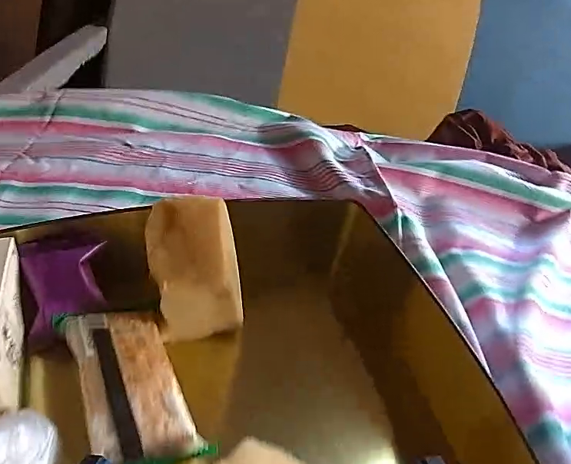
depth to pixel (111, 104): 46.3 centimetres
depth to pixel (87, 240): 26.0 centimetres
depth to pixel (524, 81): 94.2 centimetres
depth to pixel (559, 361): 30.8 centimetres
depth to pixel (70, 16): 90.3 centimetres
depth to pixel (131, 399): 19.5 centimetres
